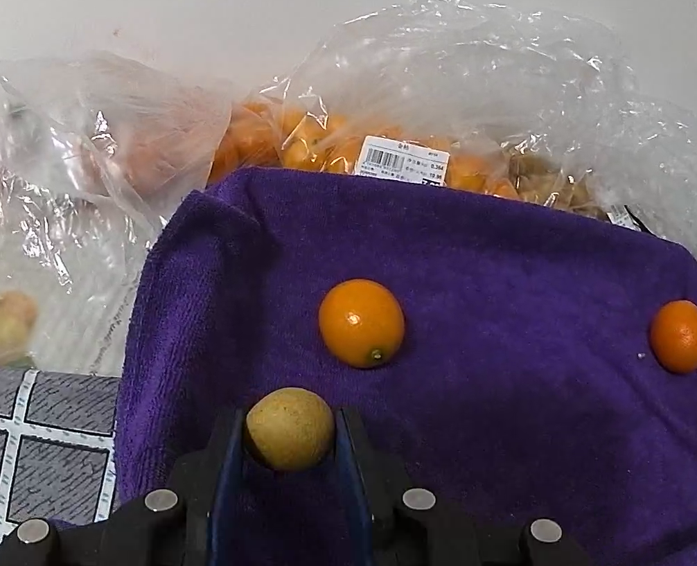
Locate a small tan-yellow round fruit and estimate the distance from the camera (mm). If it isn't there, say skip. (290, 429), 104 mm
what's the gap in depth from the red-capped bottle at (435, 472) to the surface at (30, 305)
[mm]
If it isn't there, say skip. skip
